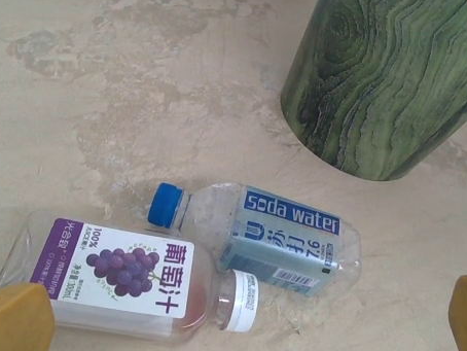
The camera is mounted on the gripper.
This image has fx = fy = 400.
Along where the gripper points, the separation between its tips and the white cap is 4.9 inches.
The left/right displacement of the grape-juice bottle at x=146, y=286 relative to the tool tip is 2.4 inches to the left.
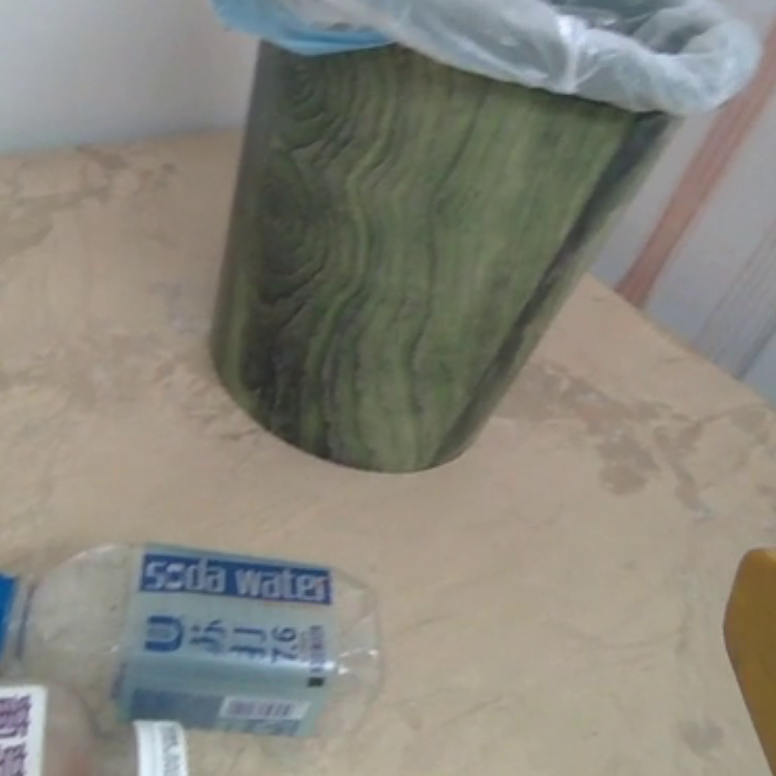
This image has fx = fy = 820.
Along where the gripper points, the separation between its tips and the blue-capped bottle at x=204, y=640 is 5.6 inches.
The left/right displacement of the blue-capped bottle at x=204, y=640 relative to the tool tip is 1.5 inches to the left.
